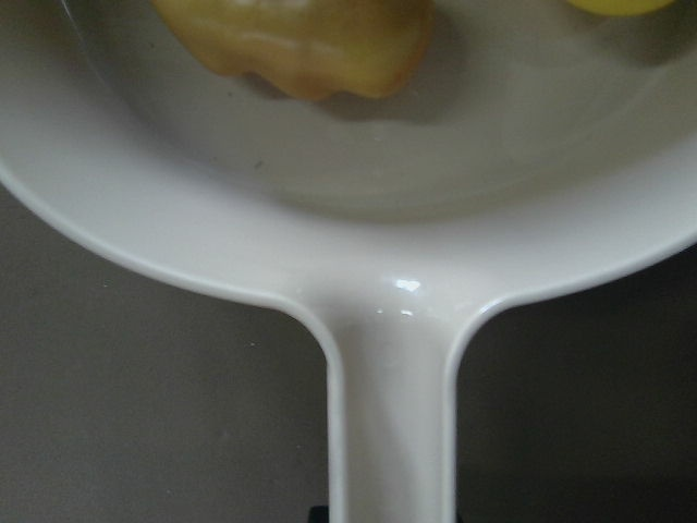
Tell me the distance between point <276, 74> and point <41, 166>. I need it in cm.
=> about 5.7 centimetres
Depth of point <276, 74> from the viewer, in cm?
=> about 12.1 centimetres
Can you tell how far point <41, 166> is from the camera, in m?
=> about 0.113 metres
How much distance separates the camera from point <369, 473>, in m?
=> about 0.101 metres
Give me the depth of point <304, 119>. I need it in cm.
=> about 15.1 centimetres
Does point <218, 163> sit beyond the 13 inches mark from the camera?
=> no
